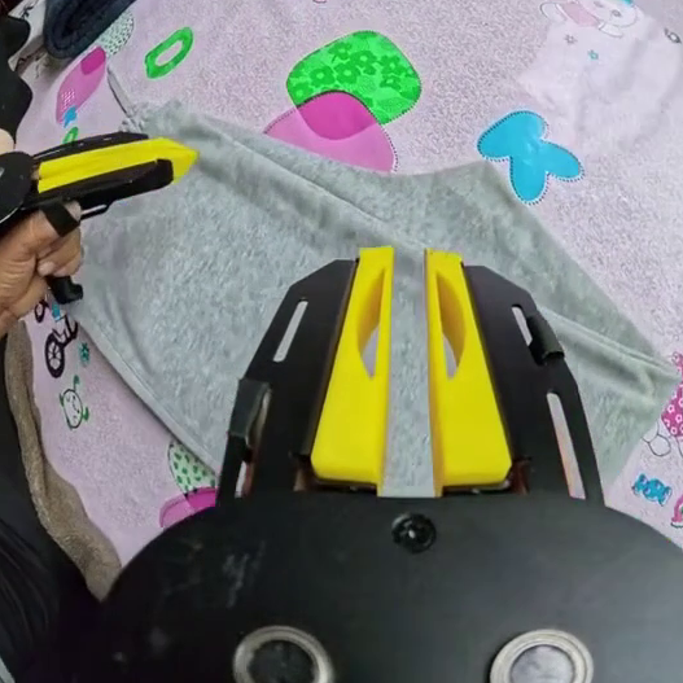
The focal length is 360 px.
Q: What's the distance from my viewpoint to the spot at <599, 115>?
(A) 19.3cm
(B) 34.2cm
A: B
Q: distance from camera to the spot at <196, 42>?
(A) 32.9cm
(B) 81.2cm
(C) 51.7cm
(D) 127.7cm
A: C
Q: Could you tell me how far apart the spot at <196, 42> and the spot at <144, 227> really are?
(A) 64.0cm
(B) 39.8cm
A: B
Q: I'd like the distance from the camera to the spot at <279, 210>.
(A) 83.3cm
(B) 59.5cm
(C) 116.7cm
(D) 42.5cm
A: D
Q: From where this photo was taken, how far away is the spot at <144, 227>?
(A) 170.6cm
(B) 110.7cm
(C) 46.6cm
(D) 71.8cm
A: C
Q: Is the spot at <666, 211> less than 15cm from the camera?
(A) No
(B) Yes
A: A
